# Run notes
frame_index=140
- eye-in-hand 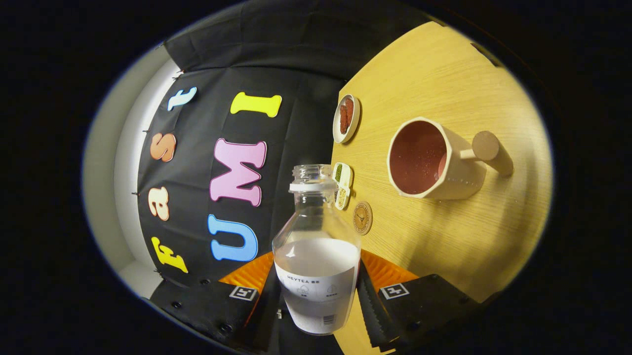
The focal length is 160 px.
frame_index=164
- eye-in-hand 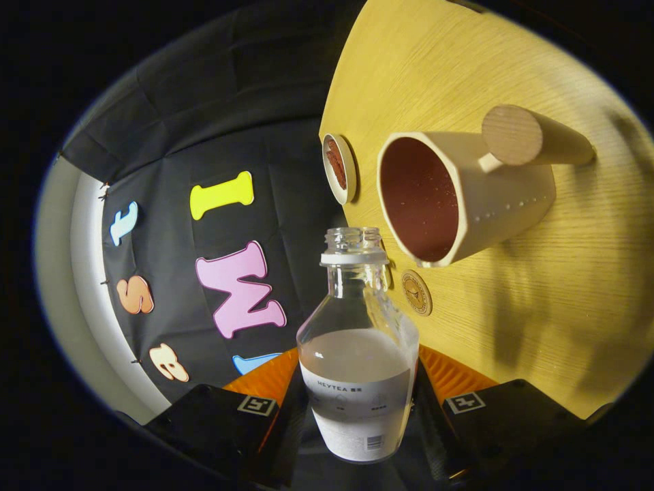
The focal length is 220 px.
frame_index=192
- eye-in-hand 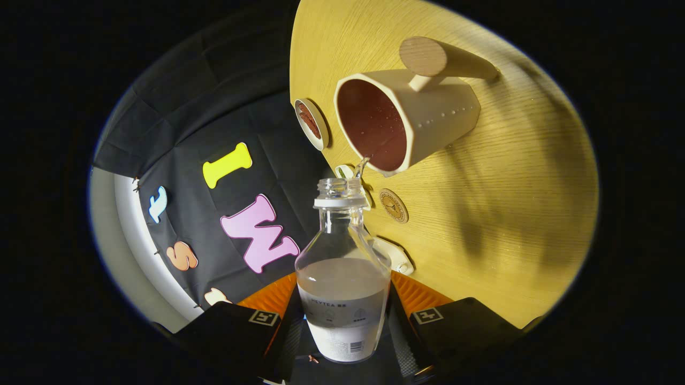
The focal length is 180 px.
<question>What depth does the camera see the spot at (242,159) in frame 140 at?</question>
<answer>About 0.740m.</answer>
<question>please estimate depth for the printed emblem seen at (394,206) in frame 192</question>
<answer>About 0.415m.</answer>
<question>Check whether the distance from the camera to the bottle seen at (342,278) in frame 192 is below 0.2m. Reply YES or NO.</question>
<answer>YES.</answer>
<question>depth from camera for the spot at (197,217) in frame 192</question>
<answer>About 0.672m.</answer>
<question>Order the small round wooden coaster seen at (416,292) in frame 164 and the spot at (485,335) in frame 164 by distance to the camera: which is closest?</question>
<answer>The spot at (485,335) in frame 164.</answer>
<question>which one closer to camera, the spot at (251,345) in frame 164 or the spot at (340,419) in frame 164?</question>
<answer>The spot at (340,419) in frame 164.</answer>
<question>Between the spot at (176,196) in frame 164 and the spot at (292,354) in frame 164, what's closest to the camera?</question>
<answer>The spot at (292,354) in frame 164.</answer>
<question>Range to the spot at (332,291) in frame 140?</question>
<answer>About 0.085m.</answer>
